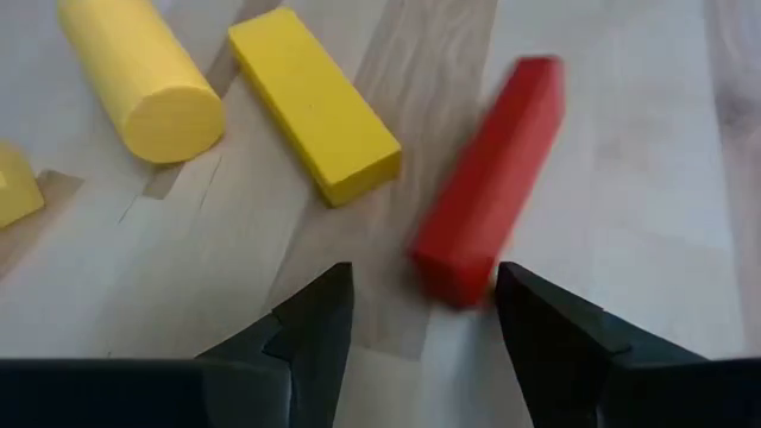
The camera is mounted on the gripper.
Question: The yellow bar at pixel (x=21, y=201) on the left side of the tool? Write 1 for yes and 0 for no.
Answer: 1

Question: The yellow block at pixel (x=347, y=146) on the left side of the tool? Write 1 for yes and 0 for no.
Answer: 1

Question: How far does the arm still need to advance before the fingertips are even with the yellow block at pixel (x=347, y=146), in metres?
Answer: Approximately 0.02 metres.

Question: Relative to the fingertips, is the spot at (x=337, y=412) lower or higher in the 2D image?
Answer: Lower.

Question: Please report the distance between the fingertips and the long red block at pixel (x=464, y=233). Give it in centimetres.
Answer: Approximately 2 centimetres.

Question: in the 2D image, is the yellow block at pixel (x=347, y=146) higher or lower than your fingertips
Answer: Higher.

